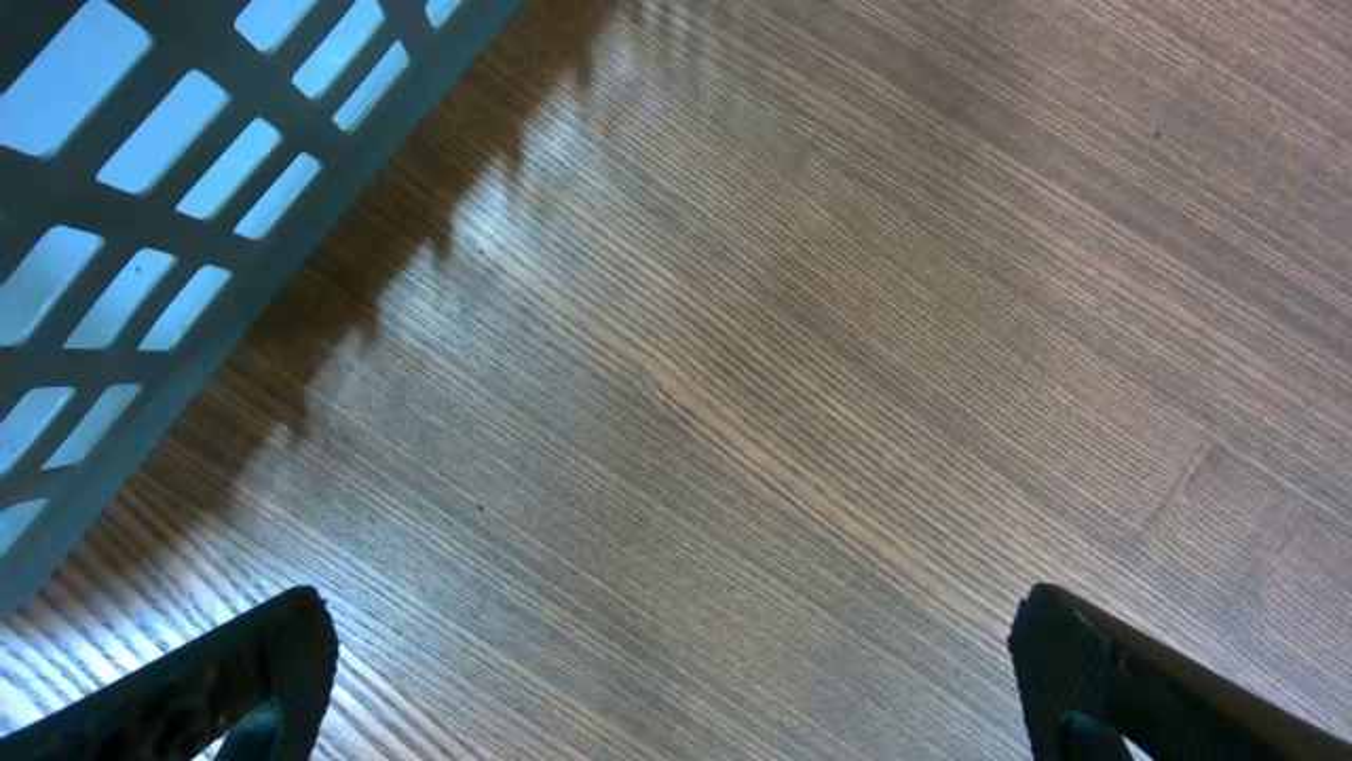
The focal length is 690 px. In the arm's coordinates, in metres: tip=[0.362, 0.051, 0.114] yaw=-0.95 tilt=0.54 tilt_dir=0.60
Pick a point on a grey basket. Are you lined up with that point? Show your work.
Grey basket: at (208, 117)
Where the gripper would land: (670, 522)
Error right in the image ~ -0.097 m
Error up in the image ~ 0.091 m
Image right, in the arm's axes = (cos(yaw), sin(yaw)) = (cos(-0.95), sin(-0.95)) = (0.582, -0.813)
Image up, in the arm's axes = (-sin(yaw), cos(yaw)) = (0.813, 0.582)
Move = error right * image right + error up * image up = -0.097 * (0.582, -0.813) + 0.091 * (0.813, 0.582) = (0.018, 0.132) m
New position = tip + move = (0.362, 0.051) + (0.018, 0.132) = (0.380, 0.183) m
Length of the move = sqrt(0.018**2 + 0.132**2) = 0.133 m
Lined up (within 0.02 m)? 0.133 >= 0.02, so no
